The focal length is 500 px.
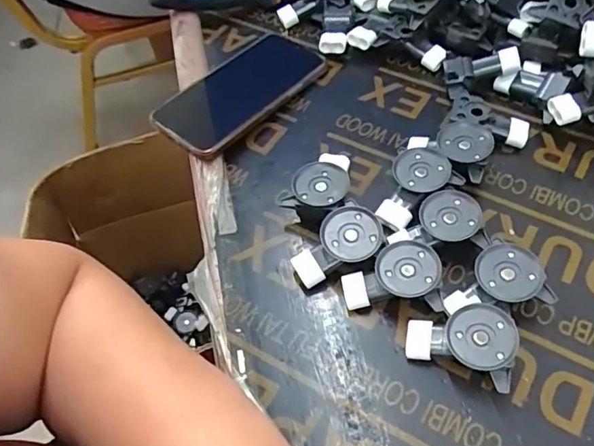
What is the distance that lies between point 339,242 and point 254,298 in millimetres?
74

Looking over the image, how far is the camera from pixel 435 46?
47.1 cm

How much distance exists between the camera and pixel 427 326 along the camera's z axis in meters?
0.323

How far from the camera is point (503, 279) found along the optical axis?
0.323 m

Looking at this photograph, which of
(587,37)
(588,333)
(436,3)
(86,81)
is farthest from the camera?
(86,81)

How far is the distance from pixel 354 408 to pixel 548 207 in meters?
0.217

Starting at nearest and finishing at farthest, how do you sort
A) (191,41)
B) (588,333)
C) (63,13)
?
1. (588,333)
2. (191,41)
3. (63,13)

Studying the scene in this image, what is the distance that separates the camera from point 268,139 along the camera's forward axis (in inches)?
17.81

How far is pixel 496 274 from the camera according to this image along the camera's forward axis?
1.062 ft

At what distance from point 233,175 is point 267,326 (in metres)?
0.141

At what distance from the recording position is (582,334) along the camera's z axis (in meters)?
0.318

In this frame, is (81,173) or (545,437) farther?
(81,173)

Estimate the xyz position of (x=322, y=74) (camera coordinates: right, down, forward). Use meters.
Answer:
(0.026, -0.141, 0.489)

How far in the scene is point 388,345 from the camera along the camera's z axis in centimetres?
33.3

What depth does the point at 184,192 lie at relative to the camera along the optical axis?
0.823 meters

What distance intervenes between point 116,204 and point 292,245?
0.512 meters

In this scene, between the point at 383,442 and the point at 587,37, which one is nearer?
the point at 383,442

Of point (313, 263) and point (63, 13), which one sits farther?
point (63, 13)

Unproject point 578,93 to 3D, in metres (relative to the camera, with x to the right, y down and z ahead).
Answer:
(0.233, -0.107, 0.405)

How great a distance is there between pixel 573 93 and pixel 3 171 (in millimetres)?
1757

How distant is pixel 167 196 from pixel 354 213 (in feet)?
1.721

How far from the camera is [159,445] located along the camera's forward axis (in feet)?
0.897

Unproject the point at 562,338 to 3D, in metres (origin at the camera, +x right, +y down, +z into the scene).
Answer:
(0.177, 0.077, 0.320)
